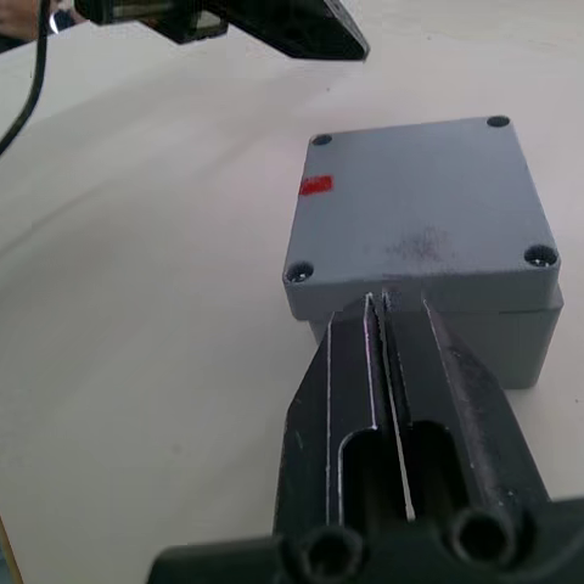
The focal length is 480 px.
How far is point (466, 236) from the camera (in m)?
0.12
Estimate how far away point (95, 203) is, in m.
0.24
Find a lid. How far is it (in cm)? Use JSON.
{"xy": [421, 207], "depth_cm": 13.0}
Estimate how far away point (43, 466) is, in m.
0.15
